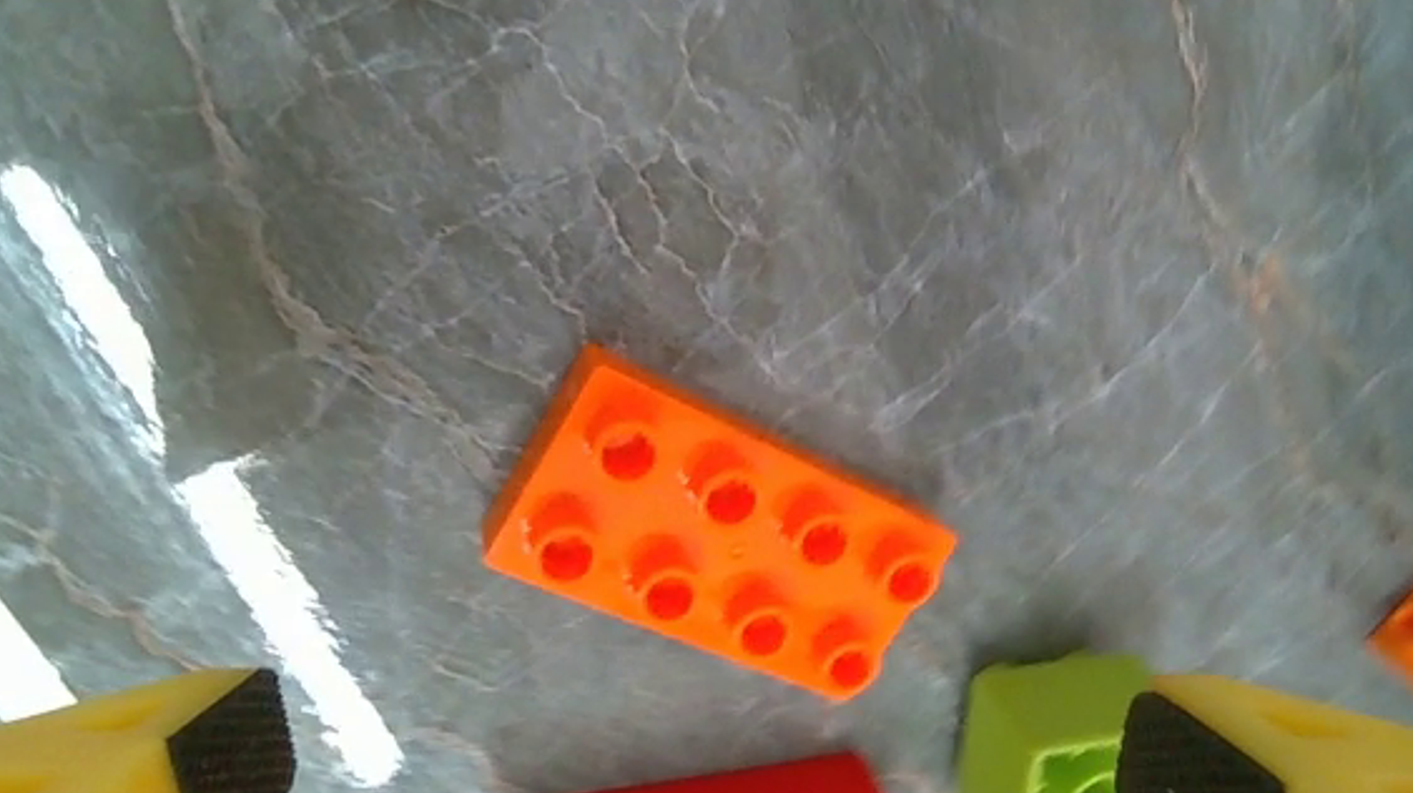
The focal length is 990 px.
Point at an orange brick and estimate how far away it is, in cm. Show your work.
Position in the image: (721, 555)
Edges: (669, 636), (770, 437)
Apparent span = √((770 - 669)² + (636 - 437)²) = 223 px
Real span ≈ 3.2 cm
Distance = focal length × real span / apparent span = 990 × 3.2 / 223 = 14.2 cm
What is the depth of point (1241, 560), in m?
0.179
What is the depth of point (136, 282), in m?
0.117
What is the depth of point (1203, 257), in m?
0.154
